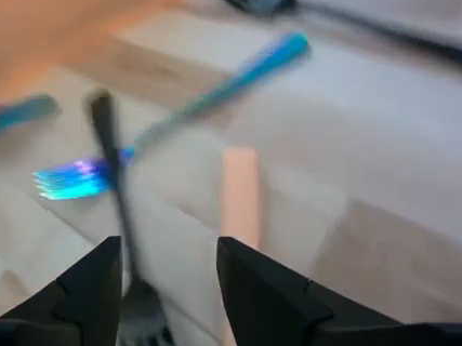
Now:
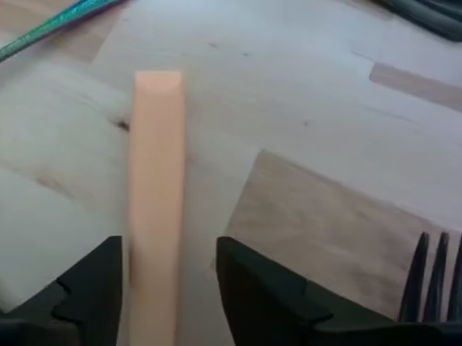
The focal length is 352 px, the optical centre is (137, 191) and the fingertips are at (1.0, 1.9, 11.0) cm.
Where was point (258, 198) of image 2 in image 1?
[347, 234]
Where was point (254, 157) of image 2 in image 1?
[344, 201]
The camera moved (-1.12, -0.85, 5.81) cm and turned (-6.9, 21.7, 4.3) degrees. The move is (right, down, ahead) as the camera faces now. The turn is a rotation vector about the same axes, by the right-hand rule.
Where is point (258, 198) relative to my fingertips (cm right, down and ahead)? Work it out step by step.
Match in image 1: (347, 234)
Lens distortion: small
With the camera's turn undone = (347, 234) rotated by (6.9, -21.7, -4.3) degrees = (194, 179)
Parallax in x = 194 - 258 = -64 px
Pixels from centre = 194 - 137 = 57 px
Depth = (focal length × move right - pixels from centre × move ahead) / parallax = (352 × (-1.12) - 57 × 5.81) / (-64) = (-394.24 - 331.17) / (-64) = -725.41 / (-64) = 11.3 cm
Right of the camera = (x - centre x) × depth / focal length = (258 - 137) × 11.3 / 352 = 3.9 cm
Down from the camera = (y - centre y) × depth / focal length = (198 - 191) × 11.3 / 352 = 0.2 cm
From the fingertips = (right, down, depth) - fingertips = (3.9, 0.2, 11.3) - (1.0, 1.9, 11.0) = (2.9, -1.7, 0.3) cm
Is that point where the fingertips would close? maybe
